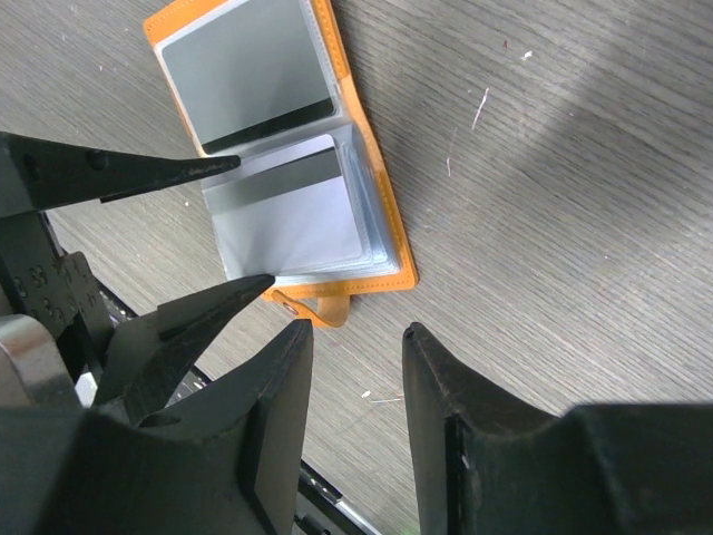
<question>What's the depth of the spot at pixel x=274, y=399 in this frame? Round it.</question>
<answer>Estimated at 9 cm.</answer>
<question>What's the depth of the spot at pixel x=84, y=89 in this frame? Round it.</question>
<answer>Estimated at 31 cm.</answer>
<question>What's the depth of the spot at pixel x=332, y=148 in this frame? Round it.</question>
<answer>Estimated at 21 cm.</answer>
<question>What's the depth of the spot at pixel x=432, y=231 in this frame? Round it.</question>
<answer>Estimated at 22 cm.</answer>
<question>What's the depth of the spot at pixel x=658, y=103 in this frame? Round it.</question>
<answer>Estimated at 16 cm.</answer>
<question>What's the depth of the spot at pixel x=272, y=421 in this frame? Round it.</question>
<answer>Estimated at 8 cm.</answer>
